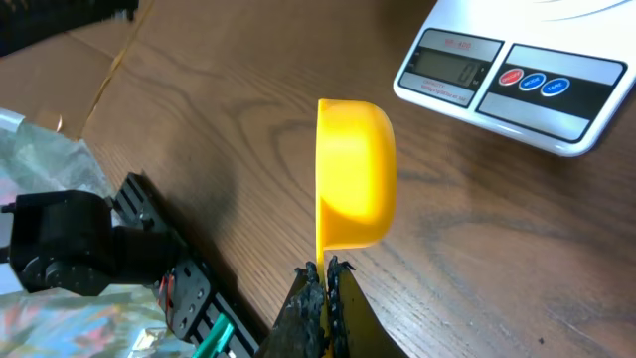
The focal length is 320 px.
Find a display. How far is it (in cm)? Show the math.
Pixel: (451, 68)
Edges: (419, 58), (474, 74)
Apparent size = √((474 - 419)² + (74 - 58)²) = 57 px
Actual size ≈ 4.9 cm
Distance from the camera = focal length × actual size / apparent size = 320 × 4.9 / 57 = 27.5 cm
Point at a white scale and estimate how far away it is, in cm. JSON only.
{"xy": [520, 65], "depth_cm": 22.7}
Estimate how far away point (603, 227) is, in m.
0.193
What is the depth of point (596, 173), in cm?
20.2
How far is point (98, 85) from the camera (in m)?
0.748
